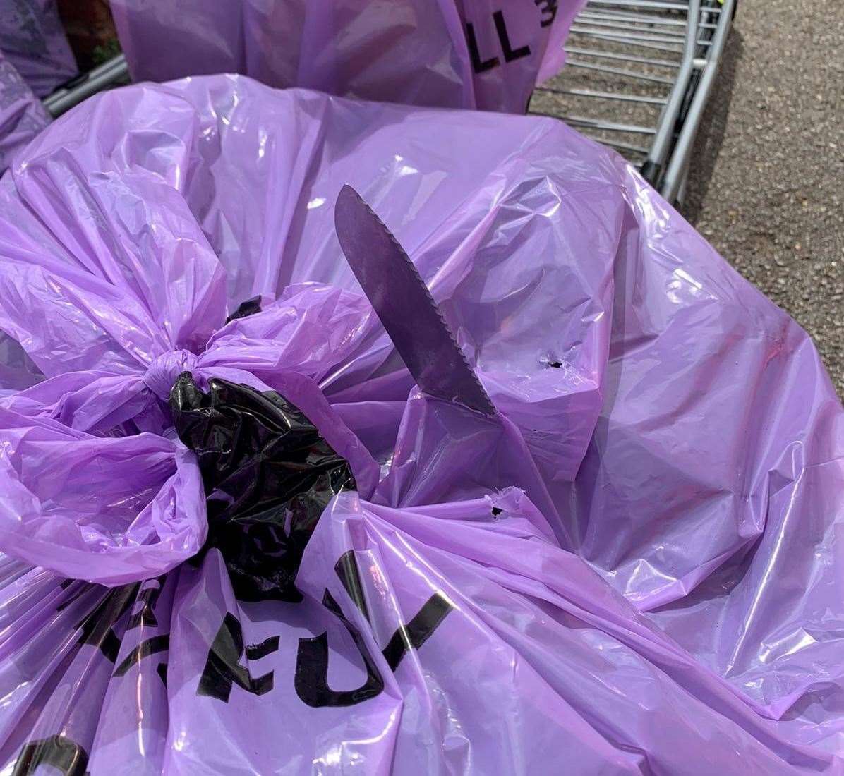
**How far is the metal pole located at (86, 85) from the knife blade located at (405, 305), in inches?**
Around 23.7 inches.

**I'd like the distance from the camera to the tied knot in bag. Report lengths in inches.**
Around 30.4 inches.

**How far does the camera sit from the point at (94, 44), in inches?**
Around 52.8 inches.

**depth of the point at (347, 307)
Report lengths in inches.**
Around 32.7 inches.

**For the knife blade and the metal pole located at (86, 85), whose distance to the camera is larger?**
The metal pole.

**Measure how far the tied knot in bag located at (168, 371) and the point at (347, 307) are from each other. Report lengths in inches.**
Around 5.0 inches.

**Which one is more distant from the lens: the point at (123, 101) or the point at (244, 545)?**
The point at (123, 101).

